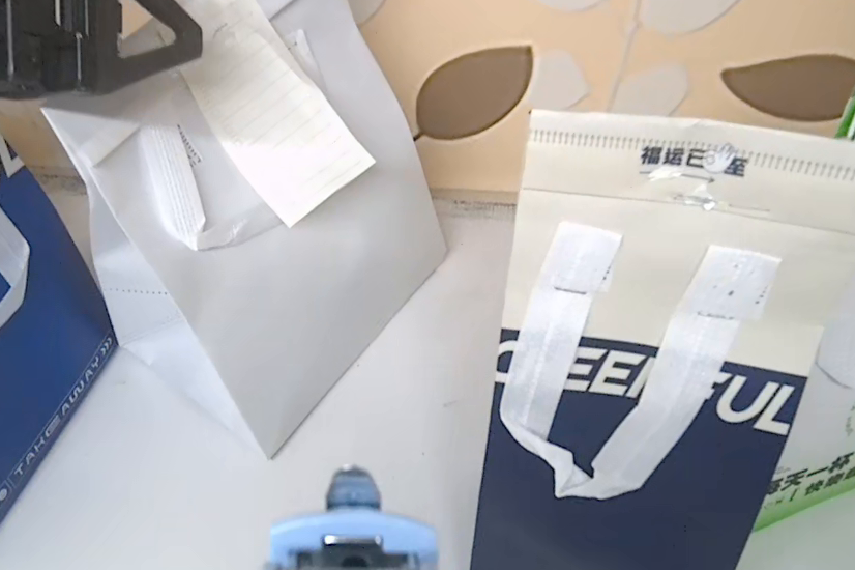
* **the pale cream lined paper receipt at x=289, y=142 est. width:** 68mm
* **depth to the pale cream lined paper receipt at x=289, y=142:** 448mm
